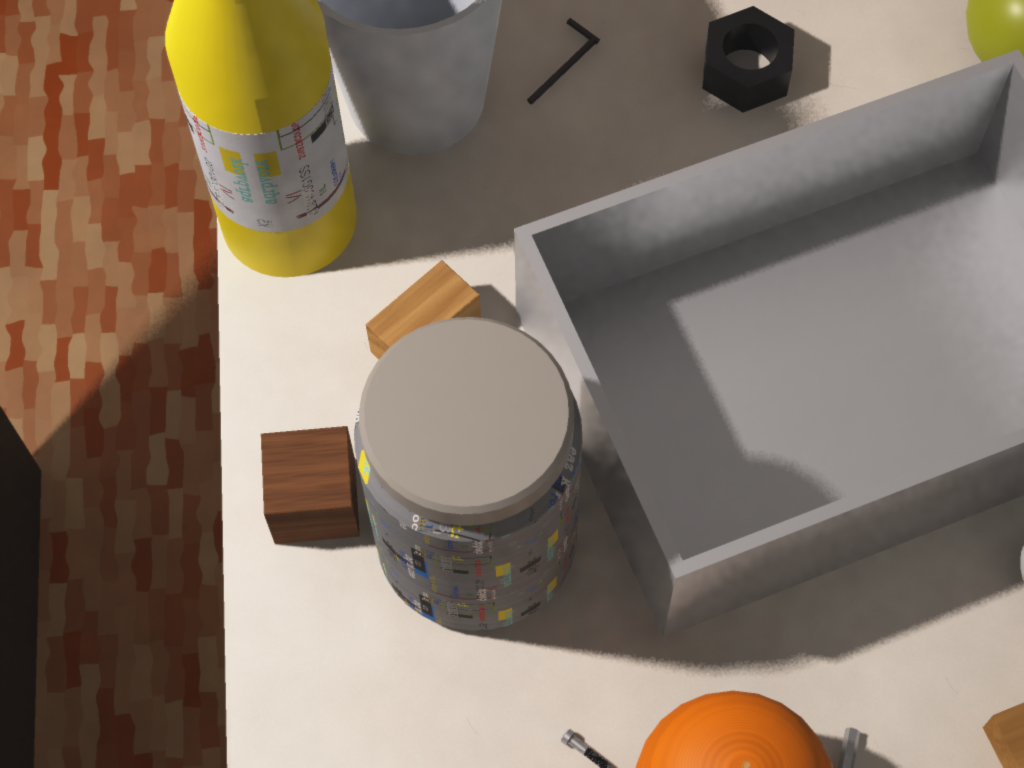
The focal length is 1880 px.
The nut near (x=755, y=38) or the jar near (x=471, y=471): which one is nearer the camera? The jar, it seems.
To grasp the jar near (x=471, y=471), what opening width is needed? Best guess: 3.1 inches.
